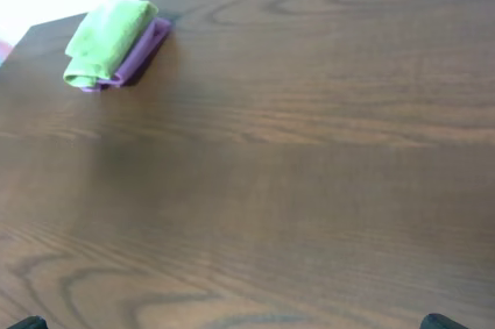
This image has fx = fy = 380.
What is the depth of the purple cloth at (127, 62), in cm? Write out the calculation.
True size ≈ 16.7 cm
Endpoints: (99, 90), (169, 22)
Apparent size = √((169 − 99)² + (90 − 22)²) = 98 px
Distance from the camera = focal length × true size / apparent size = 380 × 16.7 / 98 = 64.8 cm
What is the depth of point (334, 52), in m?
0.45
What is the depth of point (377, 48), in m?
0.42
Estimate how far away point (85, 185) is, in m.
0.53
